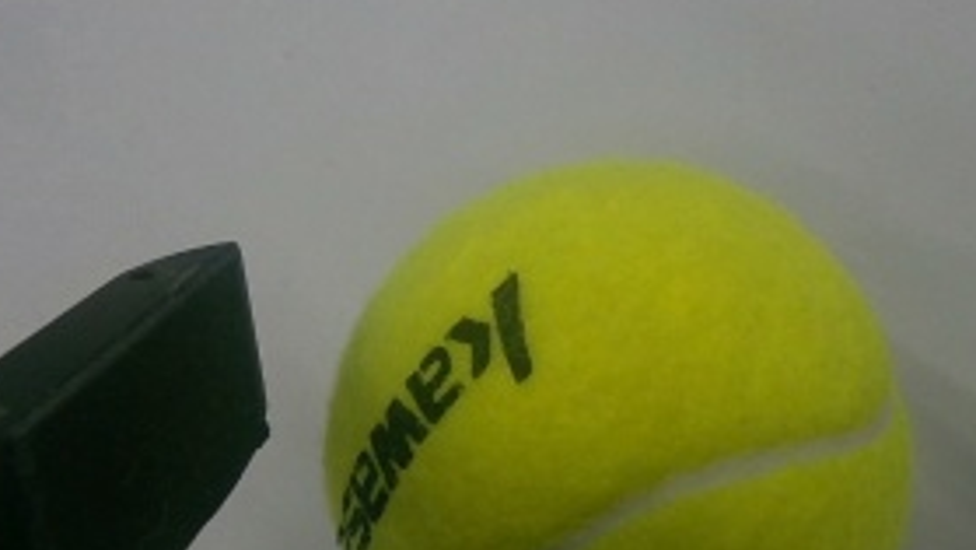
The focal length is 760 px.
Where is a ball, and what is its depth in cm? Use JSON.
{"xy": [620, 432], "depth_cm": 6.2}
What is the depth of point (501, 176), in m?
0.147
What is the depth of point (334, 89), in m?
0.165
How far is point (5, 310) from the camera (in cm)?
16.3
